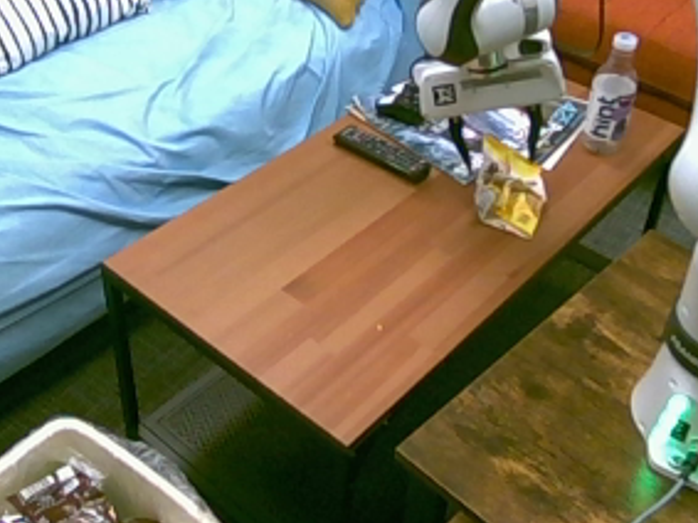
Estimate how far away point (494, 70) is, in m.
1.31
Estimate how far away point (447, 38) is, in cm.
115.1
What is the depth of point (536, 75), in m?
1.32
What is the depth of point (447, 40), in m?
1.15
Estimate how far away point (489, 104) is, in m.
1.35
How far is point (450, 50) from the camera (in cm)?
115.8
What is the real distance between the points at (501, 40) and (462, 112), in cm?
20.0
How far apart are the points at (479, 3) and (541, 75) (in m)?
0.26
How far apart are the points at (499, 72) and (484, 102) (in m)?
0.05
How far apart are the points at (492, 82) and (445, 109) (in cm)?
7.4
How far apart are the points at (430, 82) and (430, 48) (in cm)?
16.4
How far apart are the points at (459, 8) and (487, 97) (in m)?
0.26
